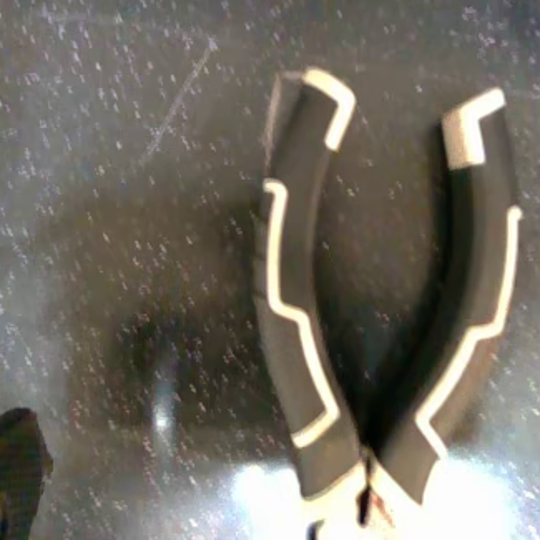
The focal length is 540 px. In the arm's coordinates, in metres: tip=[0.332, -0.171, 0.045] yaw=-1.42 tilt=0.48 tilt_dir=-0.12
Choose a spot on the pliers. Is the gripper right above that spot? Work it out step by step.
Pliers: at (344, 467)
Spot straight below the gripper: (285, 410)
Gap right in the picture ≈ 0.012 m
Gap up in the picture ≈ -0.012 m
Picture right, in the arm's axes = (cos(yaw), sin(yaw)) = (cos(-1.42), sin(-1.42)) = (0.150, -0.989)
Picture up, in the arm's axes = (-sin(yaw), cos(yaw)) = (0.989, 0.150)
Move = gap right × picture right + gap up × picture up = 0.012 × (0.150, -0.989) + (-0.012) × (0.989, 0.150) = (-0.010, -0.014) m
Goal = tip + move = (0.332, -0.171) + (-0.010, -0.014) = (0.322, -0.185) m
Length of the move = √((-0.010)² + (-0.014)²) = 0.017 m
Lined up (within 0.02 m)? 0.017 < 0.02, so yes
